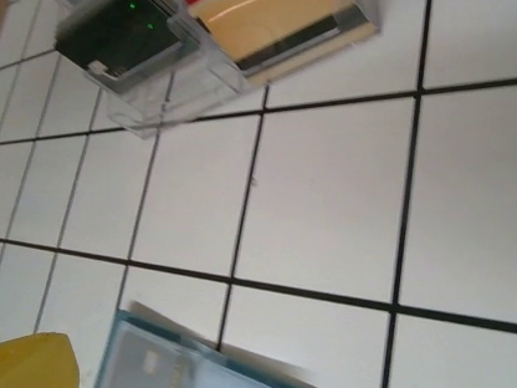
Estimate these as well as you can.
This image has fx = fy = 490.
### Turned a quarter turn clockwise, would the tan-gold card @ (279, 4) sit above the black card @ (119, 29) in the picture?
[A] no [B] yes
A

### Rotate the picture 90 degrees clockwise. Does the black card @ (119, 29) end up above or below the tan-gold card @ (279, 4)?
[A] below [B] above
B

